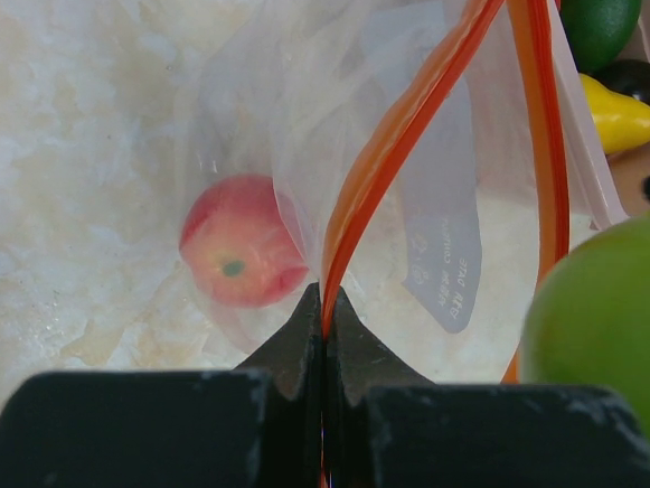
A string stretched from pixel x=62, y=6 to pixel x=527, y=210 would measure 395mm.
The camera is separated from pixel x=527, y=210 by 398mm.
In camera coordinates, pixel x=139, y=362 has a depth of 314mm.
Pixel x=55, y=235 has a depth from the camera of 291mm.
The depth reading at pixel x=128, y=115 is 297mm.
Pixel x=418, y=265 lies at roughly 369mm from the camera.
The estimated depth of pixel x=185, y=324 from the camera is 321mm.
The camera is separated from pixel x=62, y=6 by 280mm.
